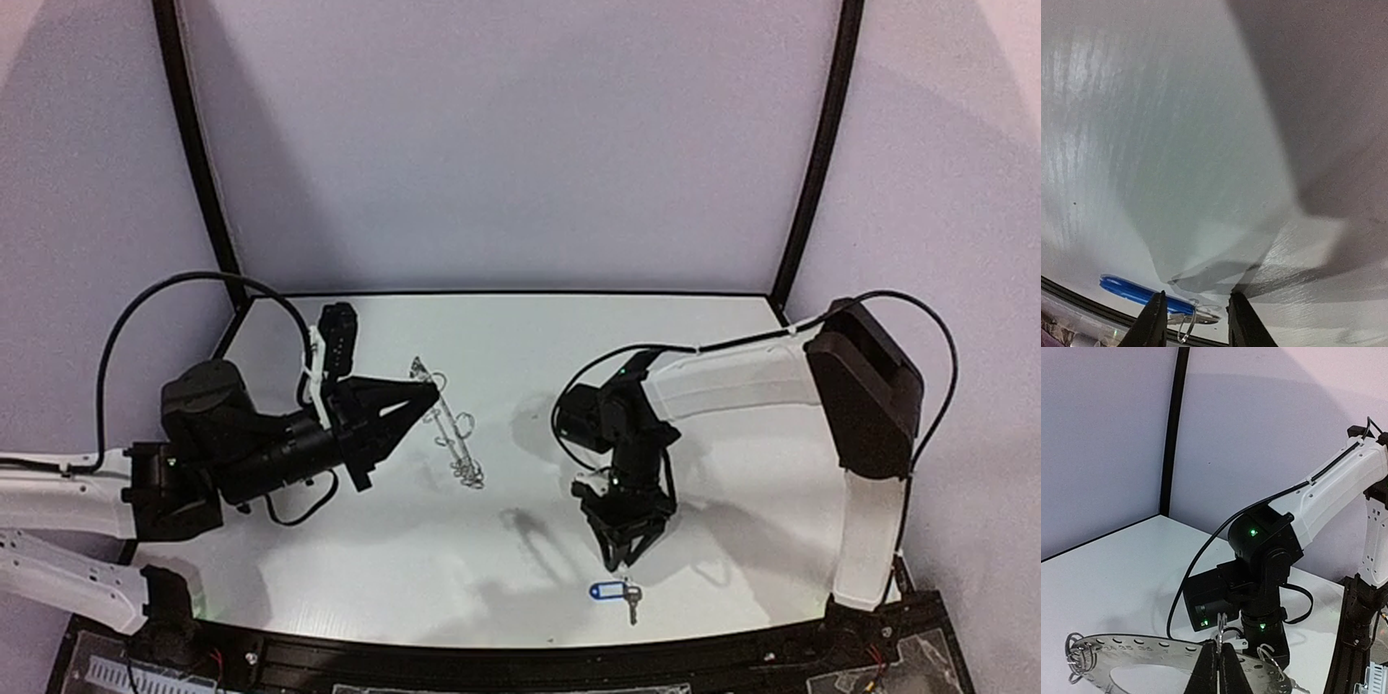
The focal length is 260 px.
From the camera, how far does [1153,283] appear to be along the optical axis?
95mm

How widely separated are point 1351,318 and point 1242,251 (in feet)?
0.278

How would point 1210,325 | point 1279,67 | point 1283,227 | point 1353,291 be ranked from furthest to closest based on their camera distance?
point 1210,325 → point 1353,291 → point 1283,227 → point 1279,67

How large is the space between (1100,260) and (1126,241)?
0.090ft

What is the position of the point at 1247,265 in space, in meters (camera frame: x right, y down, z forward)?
(0.010, 0.026, 0.070)

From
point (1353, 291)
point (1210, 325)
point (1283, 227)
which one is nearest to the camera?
point (1283, 227)

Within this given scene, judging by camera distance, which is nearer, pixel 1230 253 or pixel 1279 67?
pixel 1279 67

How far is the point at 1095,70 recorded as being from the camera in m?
0.034

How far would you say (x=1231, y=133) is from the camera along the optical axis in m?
0.039

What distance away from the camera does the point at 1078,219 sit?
6.9 cm

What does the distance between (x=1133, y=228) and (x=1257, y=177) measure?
3.8 centimetres

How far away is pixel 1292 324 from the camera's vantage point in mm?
113

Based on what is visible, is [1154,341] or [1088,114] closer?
[1088,114]

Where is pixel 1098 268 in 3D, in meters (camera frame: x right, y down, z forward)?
(-0.048, 0.040, 0.096)

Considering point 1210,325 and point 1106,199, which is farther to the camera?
point 1210,325

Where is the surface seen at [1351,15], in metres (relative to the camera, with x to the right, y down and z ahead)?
(0.017, -0.019, 0.024)

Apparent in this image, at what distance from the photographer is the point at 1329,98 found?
0.033m

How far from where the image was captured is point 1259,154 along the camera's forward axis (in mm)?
41

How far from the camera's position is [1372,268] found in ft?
0.208

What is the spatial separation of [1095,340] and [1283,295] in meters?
0.545

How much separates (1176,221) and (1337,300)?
72 mm

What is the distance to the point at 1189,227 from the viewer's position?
2.38 inches

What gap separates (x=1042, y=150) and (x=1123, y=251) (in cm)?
4.2
